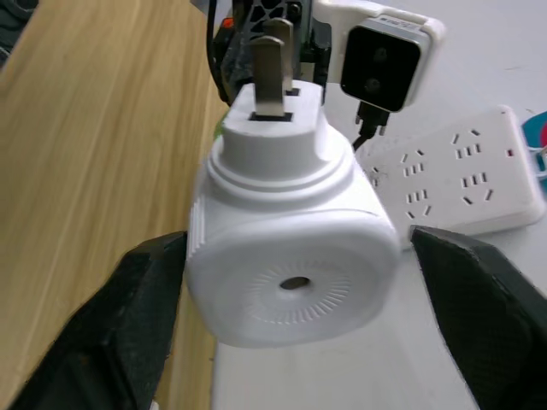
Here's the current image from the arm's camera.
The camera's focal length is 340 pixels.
1. How far is the heater @ (285,231) from where the picture was taken (centimetres)? Round it. Answer in JSON.
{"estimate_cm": 8}
2. Estimate the camera's range to pixel (169,39). Answer in centimetres. Round it. Answer in JSON.
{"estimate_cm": 53}
3. If I'm looking through this camera, how far away is pixel (268,126) (centimetres)? Round it. Answer in JSON.
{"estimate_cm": 8}
4. Measure the heater @ (285,231) to pixel (60,226), straight line. Answer in centimetres. Round it. Answer in JSON.
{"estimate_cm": 32}
5. Give me the range from the camera to pixel (249,160). Answer in centimetres. Round it. Answer in JSON.
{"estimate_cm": 8}
6. Which is at less depth: pixel (60,226) or pixel (103,41)? Answer in JSON.
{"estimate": "pixel (60,226)"}
7. Estimate depth: pixel (70,205). Answer in centimetres. Round it. Answer in JSON.
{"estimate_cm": 33}
8. Kindly provide the distance between pixel (103,41) and pixel (169,39). Answer in centimetres. Round it. Answer in JSON.
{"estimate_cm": 12}
